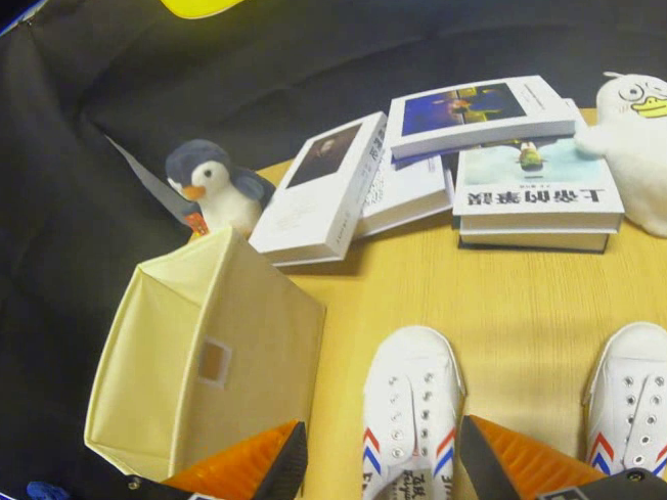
Query: Please compute the straight-line distance between the worktop seen at x=526, y=303 and the storage box seen at x=203, y=363.
Result: about 0.302 m
Query: Checking: how far is the worktop seen at x=526, y=303 from my camera right now?
Result: about 0.293 m
Query: how far apart the point at x=319, y=160 and the point at x=225, y=130
Result: about 0.420 m
Query: Which one's further back, the storage box seen at x=203, y=363 or the point at x=344, y=171?
Result: the point at x=344, y=171
Query: Tell me how far into the scene the point at x=585, y=298 sits, measured from the camera.
Result: about 0.262 m
